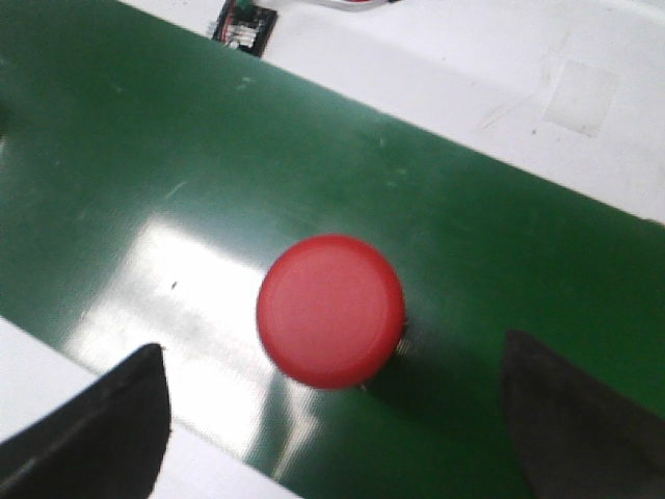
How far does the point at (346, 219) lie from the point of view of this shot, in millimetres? It's about 212 millimetres away.
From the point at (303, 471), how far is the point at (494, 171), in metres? 0.139 metres
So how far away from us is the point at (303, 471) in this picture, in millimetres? It's roughly 190 millimetres from the lens.
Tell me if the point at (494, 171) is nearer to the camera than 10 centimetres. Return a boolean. False
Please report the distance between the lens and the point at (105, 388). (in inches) Its depth is about 3.6 inches.
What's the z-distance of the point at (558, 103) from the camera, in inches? Roughly 11.4 inches from the viewpoint.
